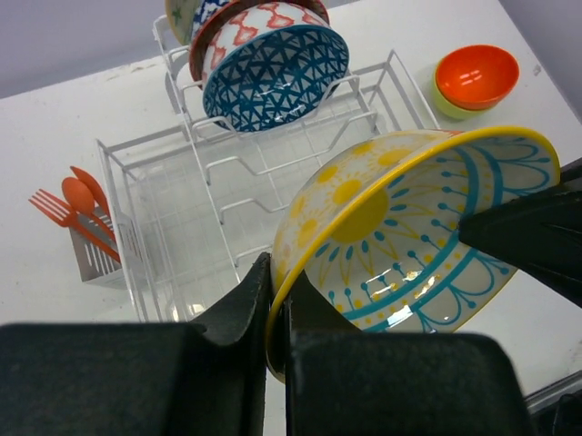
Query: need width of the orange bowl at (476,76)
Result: about 11.4 centimeters
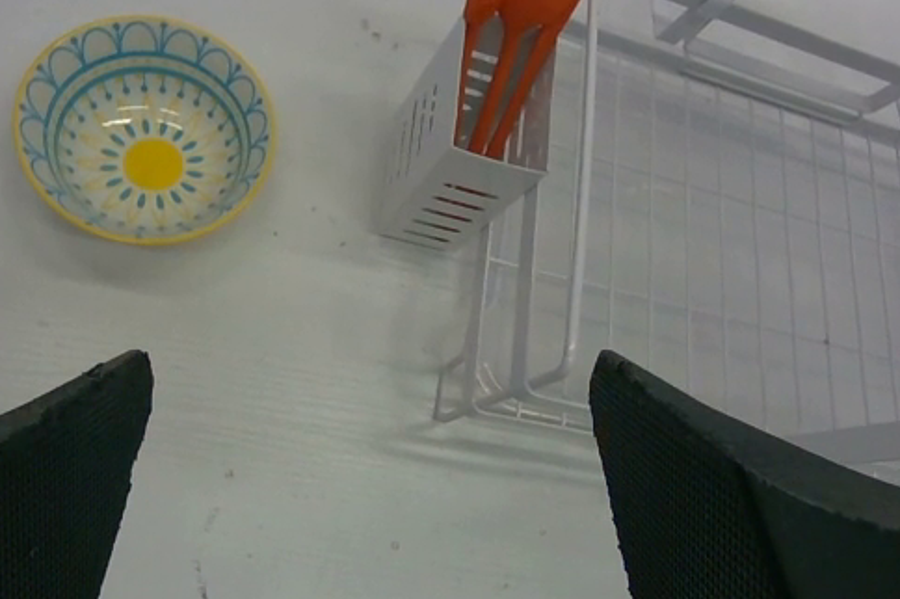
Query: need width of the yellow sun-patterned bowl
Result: about 11.9 centimeters
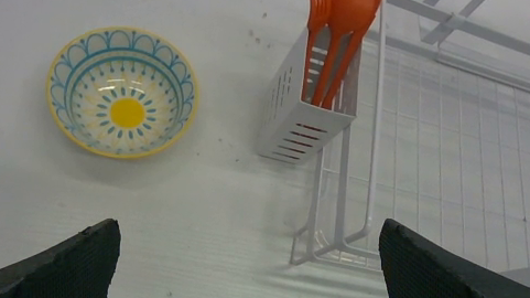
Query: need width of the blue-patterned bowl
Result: about 11.8 centimeters
